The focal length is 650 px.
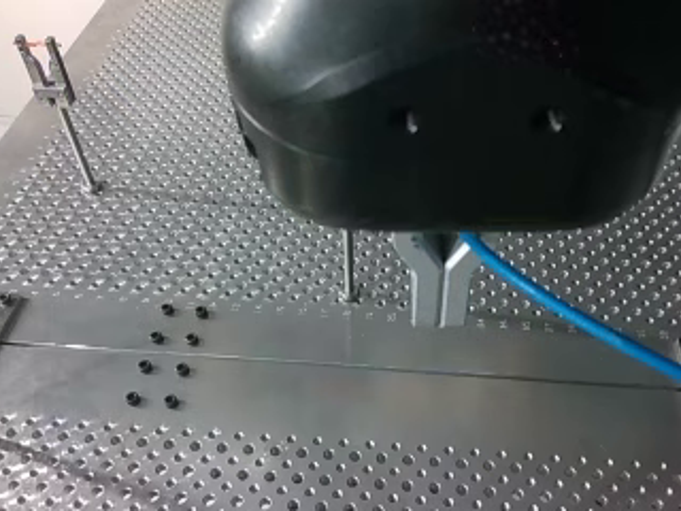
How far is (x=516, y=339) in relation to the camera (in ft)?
1.818

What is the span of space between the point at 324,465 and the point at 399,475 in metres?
0.056

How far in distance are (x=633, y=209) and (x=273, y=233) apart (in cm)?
37.6

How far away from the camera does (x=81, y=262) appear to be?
631 millimetres

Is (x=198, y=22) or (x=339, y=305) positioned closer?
(x=339, y=305)

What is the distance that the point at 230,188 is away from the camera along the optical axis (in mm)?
701

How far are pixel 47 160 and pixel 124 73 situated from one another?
0.181 m

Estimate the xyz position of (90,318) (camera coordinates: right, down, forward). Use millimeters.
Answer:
(-218, 55, 584)

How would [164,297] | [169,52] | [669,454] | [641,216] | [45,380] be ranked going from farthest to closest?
1. [169,52]
2. [641,216]
3. [164,297]
4. [45,380]
5. [669,454]

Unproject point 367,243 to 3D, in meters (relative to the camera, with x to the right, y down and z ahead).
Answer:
(0.026, -0.012, 0.641)

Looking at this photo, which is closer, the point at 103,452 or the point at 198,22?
the point at 103,452

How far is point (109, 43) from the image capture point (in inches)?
35.70

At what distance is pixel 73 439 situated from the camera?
0.503 meters

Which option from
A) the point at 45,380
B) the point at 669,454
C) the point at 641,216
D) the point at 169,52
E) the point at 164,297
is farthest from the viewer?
the point at 169,52

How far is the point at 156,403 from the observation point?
0.523m

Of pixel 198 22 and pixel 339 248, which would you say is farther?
pixel 198 22

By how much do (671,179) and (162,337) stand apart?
555mm

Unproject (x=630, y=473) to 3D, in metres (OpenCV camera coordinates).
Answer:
(0.216, 0.163, 0.466)

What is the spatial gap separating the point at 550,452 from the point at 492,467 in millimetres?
47

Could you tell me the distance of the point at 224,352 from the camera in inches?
21.84

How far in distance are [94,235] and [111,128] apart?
0.576 feet

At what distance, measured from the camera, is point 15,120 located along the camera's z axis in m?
0.784

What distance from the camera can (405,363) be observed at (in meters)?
0.541
